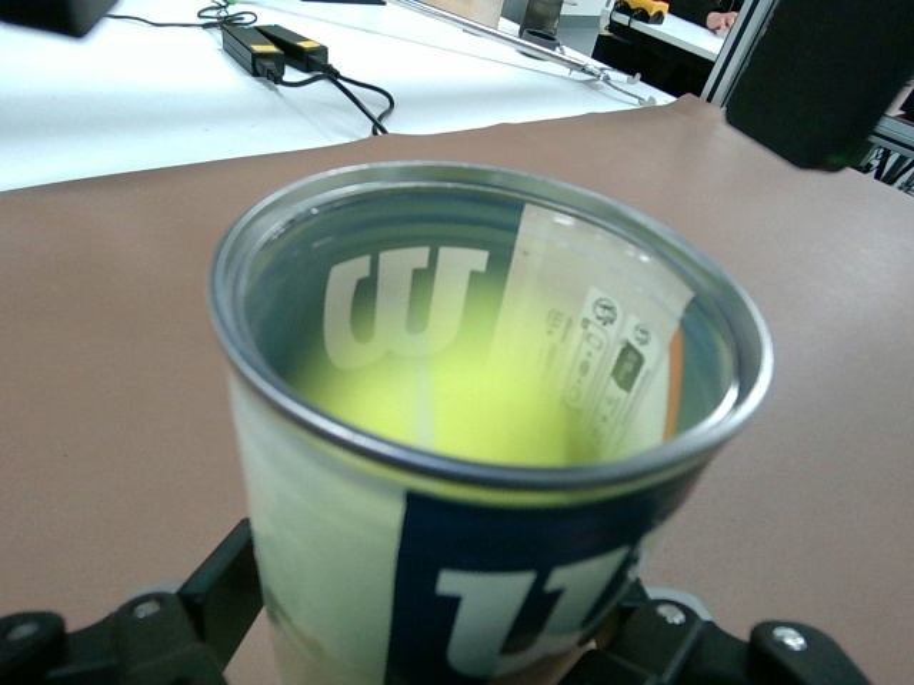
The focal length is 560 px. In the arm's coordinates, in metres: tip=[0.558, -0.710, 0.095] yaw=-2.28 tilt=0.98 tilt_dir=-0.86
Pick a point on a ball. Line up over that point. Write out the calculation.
Ball: at (443, 407)
Going straight down, the gripper lands at: (390, 674)
Error right in the picture ≈ -0.003 m
Error up in the picture ≈ 0.026 m
Picture right, in the arm's axes = (cos(yaw), sin(yaw)) = (cos(-2.28), sin(-2.28)) = (-0.651, -0.759)
Picture up, in the arm's axes = (-sin(yaw), cos(yaw)) = (0.759, -0.651)
Move = error right · picture right + error up · picture up = -0.003 · (-0.651, -0.759) + 0.026 · (0.759, -0.651) = (0.022, -0.015) m
Target = tip + move = (0.558, -0.710) + (0.022, -0.015) = (0.580, -0.725) m
Length of the move = √(0.022² + (-0.015)²) = 0.027 m
Lined up before moving (within 0.02 m)? 0.027 ≥ 0.02, so no
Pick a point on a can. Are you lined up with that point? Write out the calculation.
Can: at (486, 428)
Going straight down, the gripper lands at: (390, 674)
Error right in the picture ≈ 0.010 m
Error up in the picture ≈ 0.023 m
Picture right, in the arm's axes = (cos(yaw), sin(yaw)) = (cos(-2.28), sin(-2.28)) = (-0.651, -0.759)
Picture up, in the arm's axes = (-sin(yaw), cos(yaw)) = (0.759, -0.651)
Move = error right · picture right + error up · picture up = 0.010 · (-0.651, -0.759) + 0.023 · (0.759, -0.651) = (0.011, -0.023) m
Target = tip + move = (0.558, -0.710) + (0.011, -0.023) = (0.569, -0.733) m
Length of the move = √(0.011² + (-0.023)²) = 0.025 m
Lined up (within 0.02 m)? 0.025 ≥ 0.02, so no
